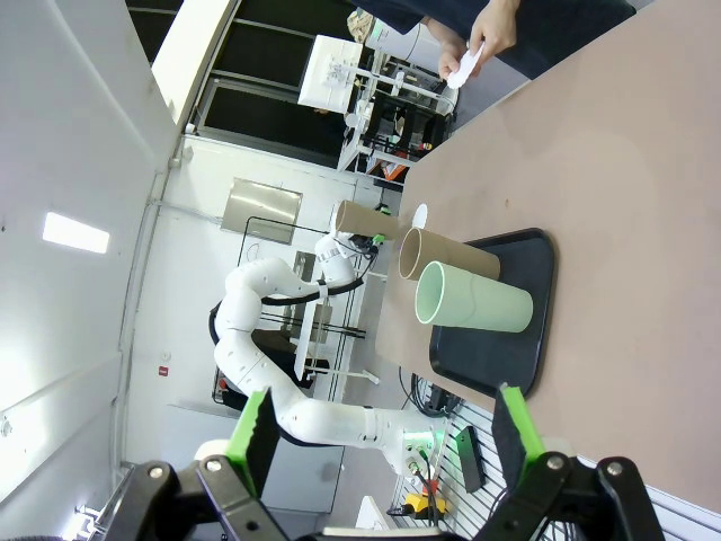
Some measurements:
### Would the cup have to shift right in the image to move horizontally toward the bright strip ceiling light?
No

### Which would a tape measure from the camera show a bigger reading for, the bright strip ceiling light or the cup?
The bright strip ceiling light

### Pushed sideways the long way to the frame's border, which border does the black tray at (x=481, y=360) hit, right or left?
Left

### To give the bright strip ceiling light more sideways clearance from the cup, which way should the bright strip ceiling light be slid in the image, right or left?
Left

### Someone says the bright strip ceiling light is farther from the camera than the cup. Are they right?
Yes

